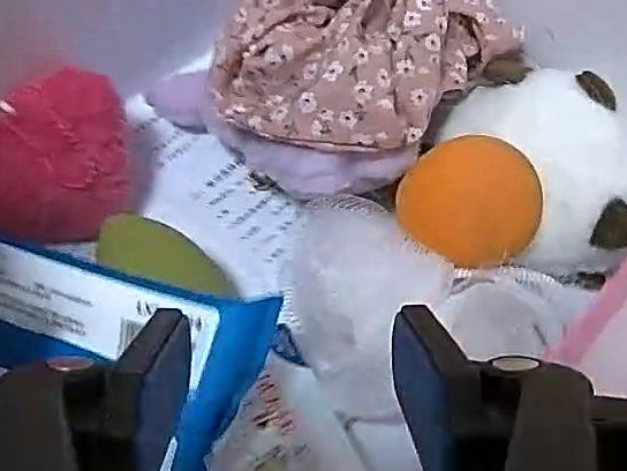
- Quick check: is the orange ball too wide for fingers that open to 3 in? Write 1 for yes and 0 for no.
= 0
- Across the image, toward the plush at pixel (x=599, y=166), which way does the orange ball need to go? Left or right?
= right
